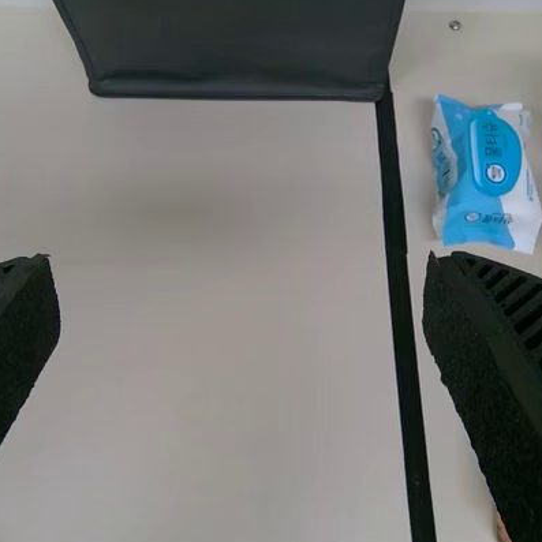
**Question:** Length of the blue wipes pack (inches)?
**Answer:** 5

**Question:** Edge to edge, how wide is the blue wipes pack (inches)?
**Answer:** 3

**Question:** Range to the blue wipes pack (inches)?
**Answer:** 17

